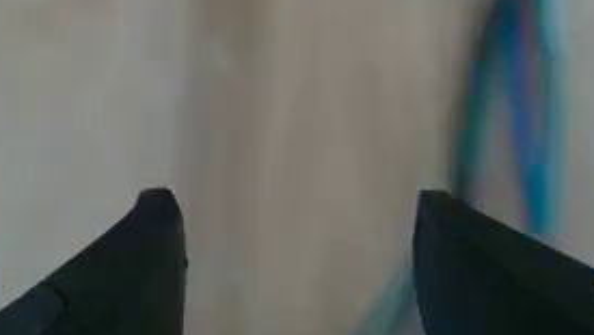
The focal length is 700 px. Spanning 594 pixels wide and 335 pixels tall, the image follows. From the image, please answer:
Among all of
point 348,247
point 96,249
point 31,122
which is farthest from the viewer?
point 31,122

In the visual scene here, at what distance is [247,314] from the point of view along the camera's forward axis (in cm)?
16.2

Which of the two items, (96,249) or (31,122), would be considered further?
(31,122)

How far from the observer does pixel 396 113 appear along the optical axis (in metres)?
0.174

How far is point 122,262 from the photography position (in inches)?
3.05

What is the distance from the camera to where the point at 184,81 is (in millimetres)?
185

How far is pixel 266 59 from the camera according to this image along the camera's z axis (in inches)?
7.22

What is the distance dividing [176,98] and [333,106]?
0.042m

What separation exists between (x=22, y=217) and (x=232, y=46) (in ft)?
0.231

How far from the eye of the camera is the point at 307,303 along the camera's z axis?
161 mm

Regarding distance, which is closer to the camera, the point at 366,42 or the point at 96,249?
the point at 96,249

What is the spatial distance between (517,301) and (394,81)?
105 mm

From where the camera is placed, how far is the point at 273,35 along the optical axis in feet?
0.609

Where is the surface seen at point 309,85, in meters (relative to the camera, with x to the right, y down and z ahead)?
(0.003, -0.021, 0.179)

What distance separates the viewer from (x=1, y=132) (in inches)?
7.36

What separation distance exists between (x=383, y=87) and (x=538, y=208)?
46 mm

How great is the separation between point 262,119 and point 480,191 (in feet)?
0.180

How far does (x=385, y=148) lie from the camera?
171 mm

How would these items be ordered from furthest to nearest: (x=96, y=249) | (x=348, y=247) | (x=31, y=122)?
1. (x=31, y=122)
2. (x=348, y=247)
3. (x=96, y=249)

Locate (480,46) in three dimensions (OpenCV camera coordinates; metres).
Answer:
(0.045, -0.030, 0.177)

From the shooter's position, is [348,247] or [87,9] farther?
[87,9]

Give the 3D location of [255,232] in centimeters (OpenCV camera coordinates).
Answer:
(-1.0, 1.5, 16.8)

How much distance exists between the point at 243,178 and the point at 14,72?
0.249ft
